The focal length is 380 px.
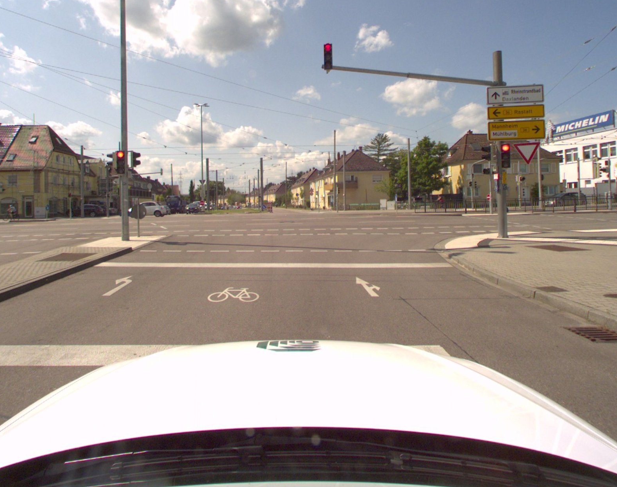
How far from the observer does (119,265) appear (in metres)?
8.45

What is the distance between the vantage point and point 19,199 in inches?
1788

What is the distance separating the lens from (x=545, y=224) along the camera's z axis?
18286mm

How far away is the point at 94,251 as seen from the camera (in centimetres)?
977

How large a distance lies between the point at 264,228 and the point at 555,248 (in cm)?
1087

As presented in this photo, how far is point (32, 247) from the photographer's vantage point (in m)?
12.2

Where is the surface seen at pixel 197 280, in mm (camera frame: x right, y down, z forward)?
(-2080, 659, 7094)

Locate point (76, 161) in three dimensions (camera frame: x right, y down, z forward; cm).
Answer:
(-3475, -1197, 5343)

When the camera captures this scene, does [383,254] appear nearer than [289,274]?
No

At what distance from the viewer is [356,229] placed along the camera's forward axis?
16756 mm

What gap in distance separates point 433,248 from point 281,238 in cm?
526

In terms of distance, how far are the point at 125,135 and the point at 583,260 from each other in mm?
13591

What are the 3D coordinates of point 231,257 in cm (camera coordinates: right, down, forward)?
(-199, 33, 967)

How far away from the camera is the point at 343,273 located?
7847 millimetres

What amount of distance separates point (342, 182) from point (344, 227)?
4473 centimetres

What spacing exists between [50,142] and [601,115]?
250 ft

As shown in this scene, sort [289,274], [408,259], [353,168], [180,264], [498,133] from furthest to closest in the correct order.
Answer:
[353,168]
[498,133]
[408,259]
[180,264]
[289,274]

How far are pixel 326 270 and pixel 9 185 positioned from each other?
53.9 m

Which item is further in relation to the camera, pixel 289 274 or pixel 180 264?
pixel 180 264

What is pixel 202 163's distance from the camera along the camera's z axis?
47.9m

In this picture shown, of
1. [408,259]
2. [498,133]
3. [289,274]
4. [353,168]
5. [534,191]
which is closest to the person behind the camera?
[289,274]

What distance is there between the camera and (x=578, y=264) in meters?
8.09

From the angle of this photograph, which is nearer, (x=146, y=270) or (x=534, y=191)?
(x=146, y=270)
